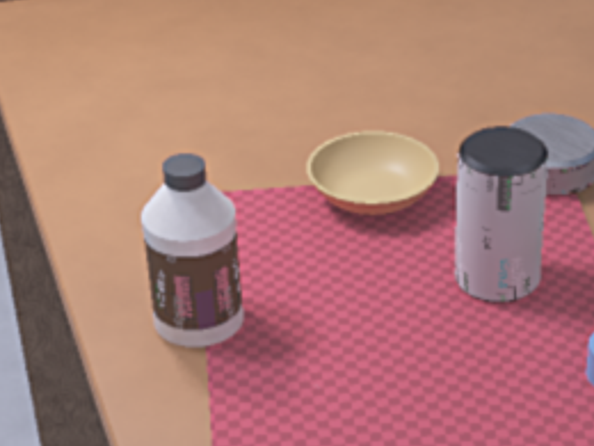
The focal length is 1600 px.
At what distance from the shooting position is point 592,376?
3.685 ft

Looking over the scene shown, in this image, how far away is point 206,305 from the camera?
1163 mm

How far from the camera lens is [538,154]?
1.155m

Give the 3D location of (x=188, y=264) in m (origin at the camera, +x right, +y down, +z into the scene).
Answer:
(-0.076, 0.029, 1.140)

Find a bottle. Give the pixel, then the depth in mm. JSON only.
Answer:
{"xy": [193, 257], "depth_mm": 1137}

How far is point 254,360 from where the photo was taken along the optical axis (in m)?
1.167

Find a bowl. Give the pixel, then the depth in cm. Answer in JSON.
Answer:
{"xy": [373, 172], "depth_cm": 135.8}

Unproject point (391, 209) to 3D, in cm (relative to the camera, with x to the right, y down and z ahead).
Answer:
(7.6, -1.1, 128.8)

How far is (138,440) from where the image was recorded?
1106 millimetres

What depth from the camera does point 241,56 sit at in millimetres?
1545

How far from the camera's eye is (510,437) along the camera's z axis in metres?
1.086

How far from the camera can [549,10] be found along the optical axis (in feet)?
5.268

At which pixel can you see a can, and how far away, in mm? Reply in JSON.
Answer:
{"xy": [501, 213], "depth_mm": 1159}
